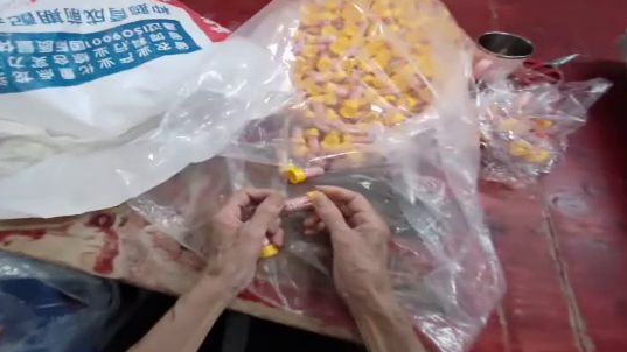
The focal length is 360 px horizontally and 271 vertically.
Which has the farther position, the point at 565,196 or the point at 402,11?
the point at 402,11

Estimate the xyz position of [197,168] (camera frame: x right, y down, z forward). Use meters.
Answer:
(-0.156, -0.012, 0.477)

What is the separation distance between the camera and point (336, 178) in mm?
485

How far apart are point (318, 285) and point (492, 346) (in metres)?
0.170

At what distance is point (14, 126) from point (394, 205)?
0.536m

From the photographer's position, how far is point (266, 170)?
0.475 m

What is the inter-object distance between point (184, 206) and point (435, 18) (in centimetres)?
54.1

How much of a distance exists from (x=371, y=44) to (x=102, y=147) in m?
0.458

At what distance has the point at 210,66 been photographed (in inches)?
17.42

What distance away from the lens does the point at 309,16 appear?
22.25 inches

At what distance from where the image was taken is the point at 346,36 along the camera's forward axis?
54.0 centimetres

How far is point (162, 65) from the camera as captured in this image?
457 millimetres

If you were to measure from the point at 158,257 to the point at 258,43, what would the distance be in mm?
373

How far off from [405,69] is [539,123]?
19.8 cm

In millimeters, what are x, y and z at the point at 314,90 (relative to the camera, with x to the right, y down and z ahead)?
(3, -171, 539)

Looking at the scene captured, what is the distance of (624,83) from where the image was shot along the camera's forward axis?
68.0 centimetres

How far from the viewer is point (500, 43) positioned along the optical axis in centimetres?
60.6

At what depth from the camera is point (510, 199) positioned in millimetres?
519

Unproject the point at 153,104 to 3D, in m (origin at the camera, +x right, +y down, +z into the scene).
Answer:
(-0.218, -0.127, 0.454)
